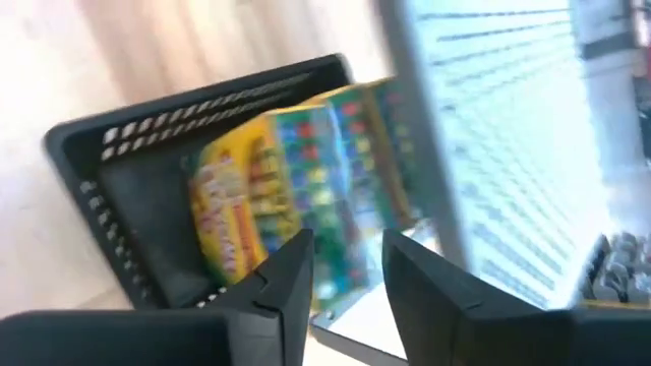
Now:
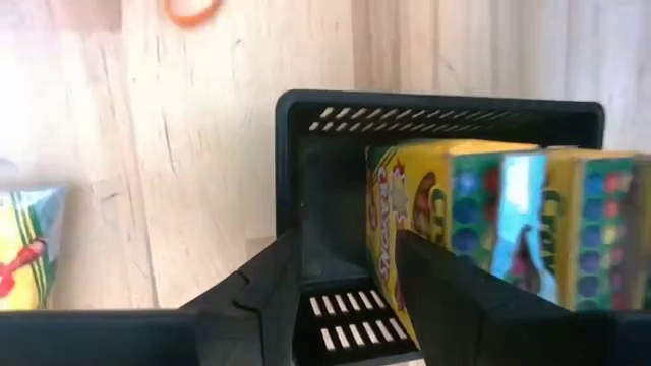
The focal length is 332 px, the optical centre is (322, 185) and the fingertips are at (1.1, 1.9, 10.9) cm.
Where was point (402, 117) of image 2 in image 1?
[191, 114]
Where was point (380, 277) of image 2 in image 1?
[227, 272]
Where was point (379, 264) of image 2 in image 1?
[222, 261]
